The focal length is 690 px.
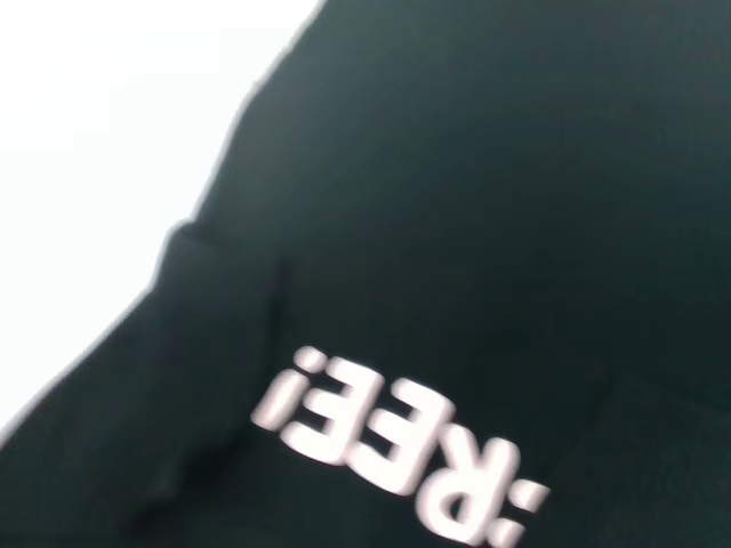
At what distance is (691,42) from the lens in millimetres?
425

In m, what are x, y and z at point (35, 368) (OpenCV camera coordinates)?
(-0.225, 0.062, 0.467)

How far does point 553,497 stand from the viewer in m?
0.296

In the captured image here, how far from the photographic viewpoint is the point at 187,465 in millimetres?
377

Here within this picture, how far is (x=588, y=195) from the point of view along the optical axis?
0.385 meters

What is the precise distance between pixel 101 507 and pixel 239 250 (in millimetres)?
175

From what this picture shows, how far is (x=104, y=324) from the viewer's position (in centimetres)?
46.8

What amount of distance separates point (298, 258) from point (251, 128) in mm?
151

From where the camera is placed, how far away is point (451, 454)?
327 millimetres

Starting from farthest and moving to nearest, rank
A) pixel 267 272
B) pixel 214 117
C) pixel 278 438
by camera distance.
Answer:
pixel 214 117
pixel 267 272
pixel 278 438

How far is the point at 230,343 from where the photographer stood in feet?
1.368

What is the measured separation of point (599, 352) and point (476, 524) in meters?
0.098

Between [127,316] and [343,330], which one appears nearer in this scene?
[343,330]

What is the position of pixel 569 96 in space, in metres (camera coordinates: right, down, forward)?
(0.123, -0.112, 0.436)

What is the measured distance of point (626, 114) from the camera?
1.345ft

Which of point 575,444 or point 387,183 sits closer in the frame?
point 575,444

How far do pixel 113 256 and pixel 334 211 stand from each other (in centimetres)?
17.5

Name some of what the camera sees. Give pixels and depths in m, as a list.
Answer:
- shirt (480,206): 0.410 m
